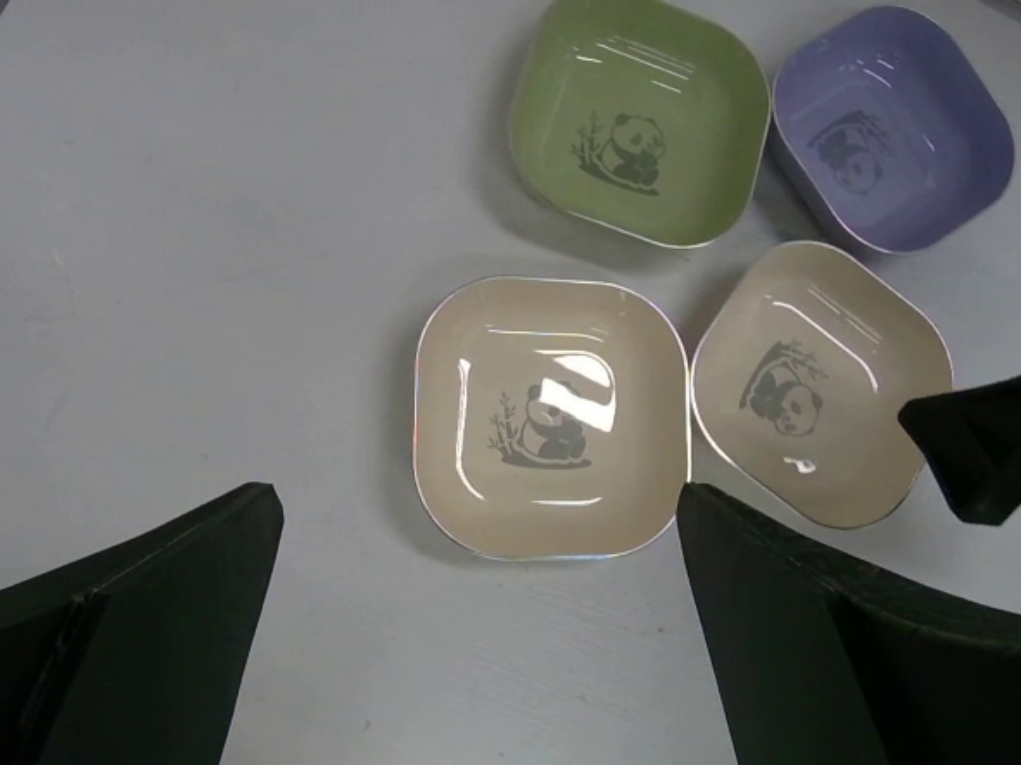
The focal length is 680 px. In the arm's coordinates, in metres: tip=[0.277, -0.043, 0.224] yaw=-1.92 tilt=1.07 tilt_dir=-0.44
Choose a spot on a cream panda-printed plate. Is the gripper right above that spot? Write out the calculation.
Cream panda-printed plate: pixel (553, 404)
Where the gripper would land: (426, 524)
Offset right in the picture ≈ 0.069 m
Offset up in the picture ≈ 0.065 m
Picture right, in the arm's axes = (cos(yaw), sin(yaw)) = (cos(-1.92), sin(-1.92)) = (-0.342, -0.940)
Picture up, in the arm's axes = (-sin(yaw), cos(yaw)) = (0.940, -0.342)
Move = offset right × picture right + offset up × picture up = 0.069 × (-0.342, -0.940) + 0.065 × (0.940, -0.342) = (0.038, -0.087) m
Goal = tip + move = (0.277, -0.043) + (0.038, -0.087) = (0.315, -0.130) m
Distance to move = √(0.038² + (-0.087)²) = 0.095 m
Lined up (within 0.02 m)? 0.095 ≥ 0.02, so no
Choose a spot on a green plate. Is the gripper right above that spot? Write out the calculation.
Green plate: pixel (641, 104)
Where the gripper would land: (426, 524)
Offset right in the picture ≈ 0.125 m
Offset up in the picture ≈ 0.249 m
Picture right, in the arm's axes = (cos(yaw), sin(yaw)) = (cos(-1.92), sin(-1.92)) = (-0.342, -0.940)
Picture up, in the arm's axes = (-sin(yaw), cos(yaw)) = (0.940, -0.342)
Move = offset right × picture right + offset up × picture up = 0.125 × (-0.342, -0.940) + 0.249 × (0.940, -0.342) = (0.191, -0.203) m
Goal = tip + move = (0.277, -0.043) + (0.191, -0.203) = (0.468, -0.246) m
Distance to move = √(0.191² + (-0.203)²) = 0.279 m
Lined up (within 0.02 m)? 0.279 ≥ 0.02, so no
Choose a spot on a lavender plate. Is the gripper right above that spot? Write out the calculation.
Lavender plate: pixel (895, 145)
Where the gripper would land: (426, 524)
Offset right in the picture ≈ 0.298 m
Offset up in the picture ≈ 0.239 m
Picture right, in the arm's axes = (cos(yaw), sin(yaw)) = (cos(-1.92), sin(-1.92)) = (-0.342, -0.940)
Picture up, in the arm's axes = (-sin(yaw), cos(yaw)) = (0.940, -0.342)
Move = offset right × picture right + offset up × picture up = 0.298 × (-0.342, -0.940) + 0.239 × (0.940, -0.342) = (0.123, -0.362) m
Goal = tip + move = (0.277, -0.043) + (0.123, -0.362) = (0.400, -0.405) m
Distance to move = √(0.123² + (-0.362)²) = 0.382 m
Lined up (within 0.02 m)? 0.382 ≥ 0.02, so no
